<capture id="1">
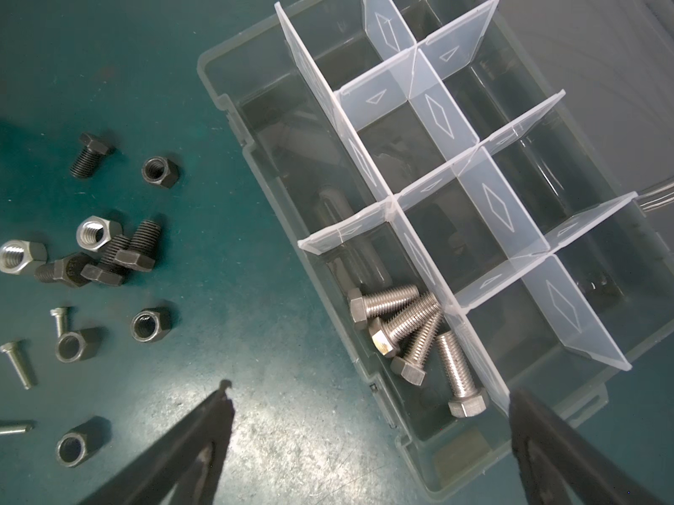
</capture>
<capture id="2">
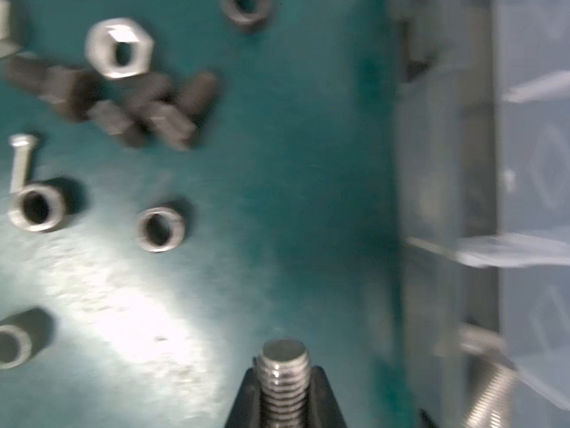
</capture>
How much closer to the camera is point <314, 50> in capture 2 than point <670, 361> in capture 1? 33 mm
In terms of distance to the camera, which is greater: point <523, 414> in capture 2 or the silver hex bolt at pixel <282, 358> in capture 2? Point <523, 414> in capture 2
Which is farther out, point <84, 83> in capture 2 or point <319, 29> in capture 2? Point <319, 29> in capture 2
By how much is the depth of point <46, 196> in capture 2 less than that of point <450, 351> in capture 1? 54 mm
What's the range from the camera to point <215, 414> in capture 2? ~164 mm
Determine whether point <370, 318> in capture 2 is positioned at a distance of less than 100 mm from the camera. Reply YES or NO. NO
